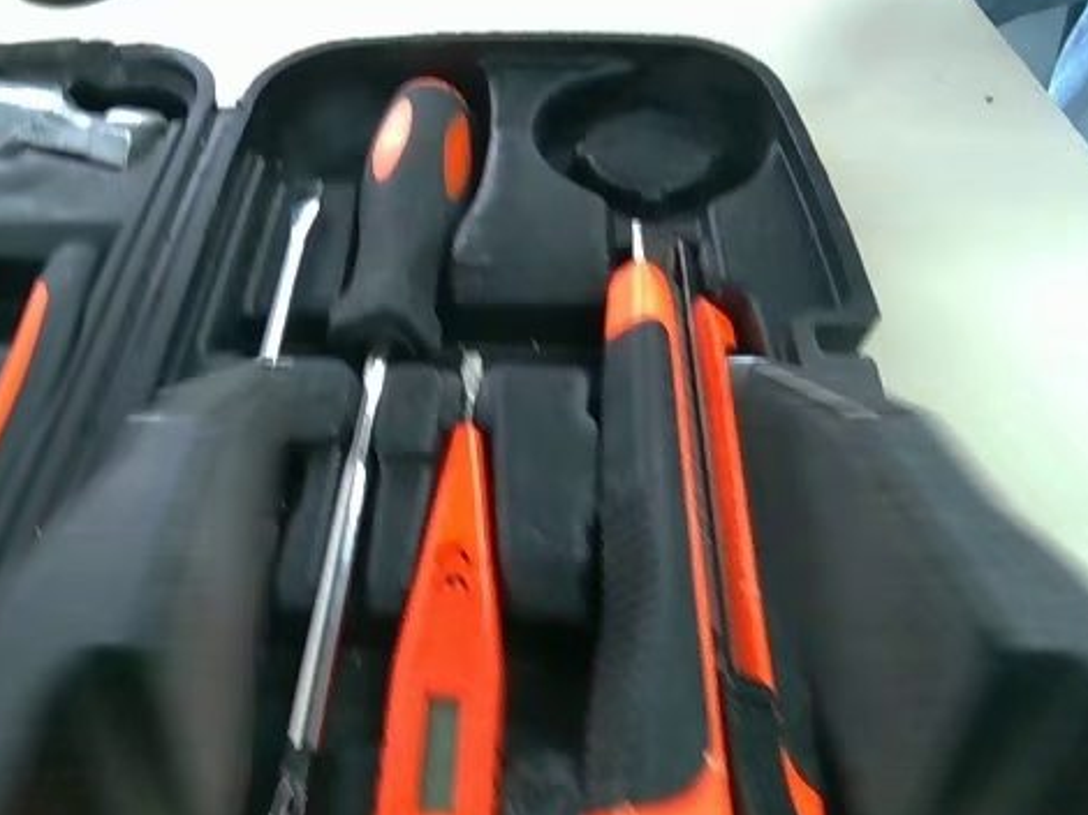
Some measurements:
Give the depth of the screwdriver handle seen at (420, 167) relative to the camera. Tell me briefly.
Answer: Roughly 21.4 cm.
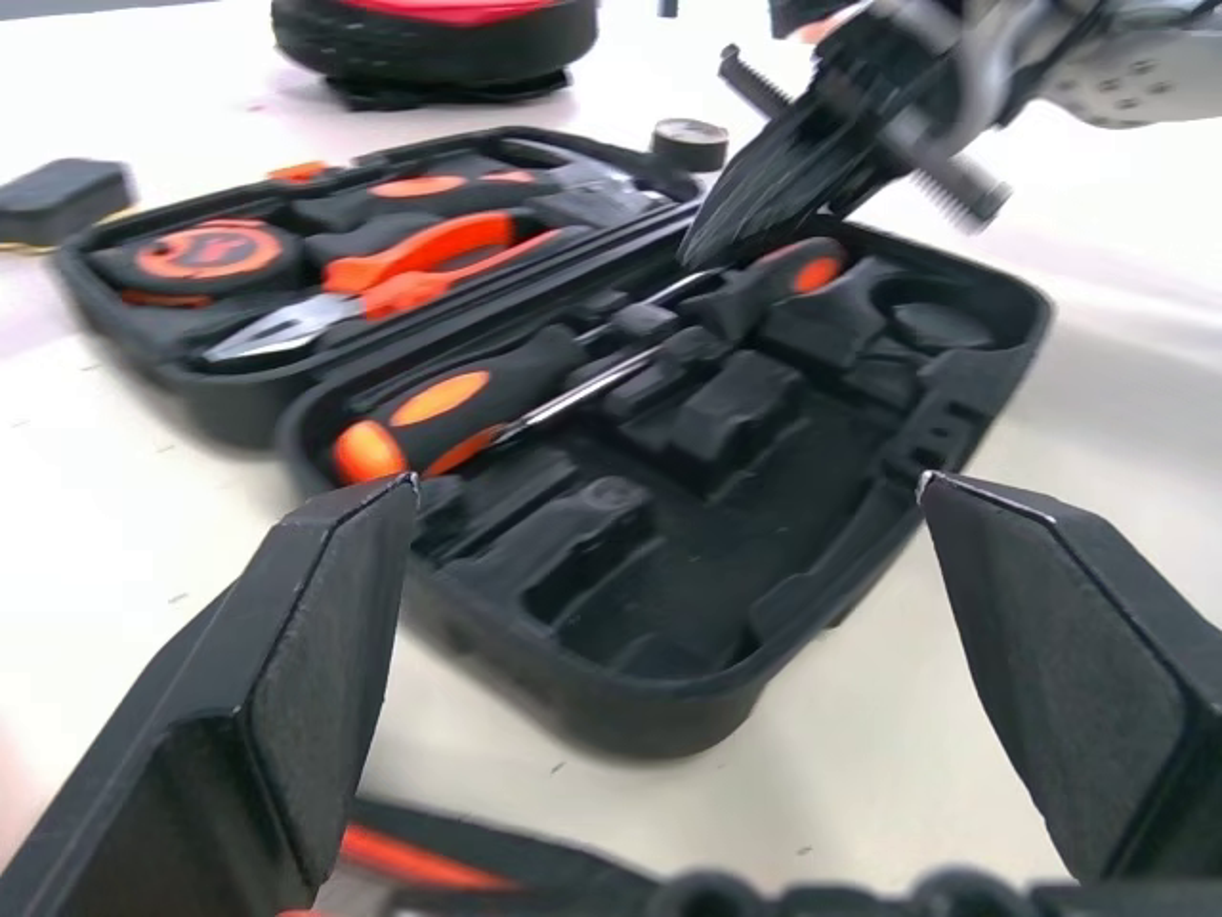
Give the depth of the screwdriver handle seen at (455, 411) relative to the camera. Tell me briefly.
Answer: Roughly 19.5 cm.
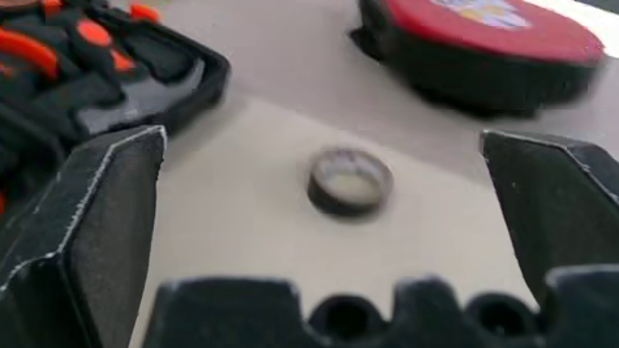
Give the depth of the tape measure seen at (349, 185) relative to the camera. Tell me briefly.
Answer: Roughly 31.6 cm.
